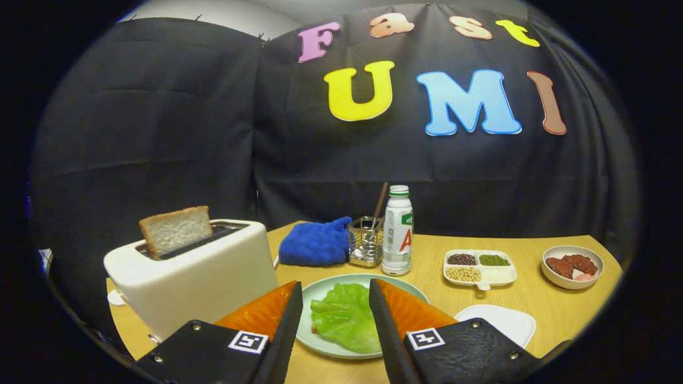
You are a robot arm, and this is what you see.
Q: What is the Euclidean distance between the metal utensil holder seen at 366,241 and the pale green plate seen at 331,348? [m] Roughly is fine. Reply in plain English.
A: The segment joining the metal utensil holder seen at 366,241 and the pale green plate seen at 331,348 has a length of 0.29m.
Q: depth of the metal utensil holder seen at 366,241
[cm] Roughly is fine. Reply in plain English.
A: From the lens, the metal utensil holder seen at 366,241 is about 45cm away.
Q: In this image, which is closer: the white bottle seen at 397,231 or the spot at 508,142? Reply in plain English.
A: Out of the white bottle seen at 397,231 and the spot at 508,142, closest to the camera is the white bottle seen at 397,231.
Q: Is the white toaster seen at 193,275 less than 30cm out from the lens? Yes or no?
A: yes
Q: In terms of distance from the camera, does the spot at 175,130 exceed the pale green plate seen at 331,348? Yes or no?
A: yes
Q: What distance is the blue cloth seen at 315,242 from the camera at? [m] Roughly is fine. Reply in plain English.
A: The blue cloth seen at 315,242 has a depth from the camera of 0.47m.
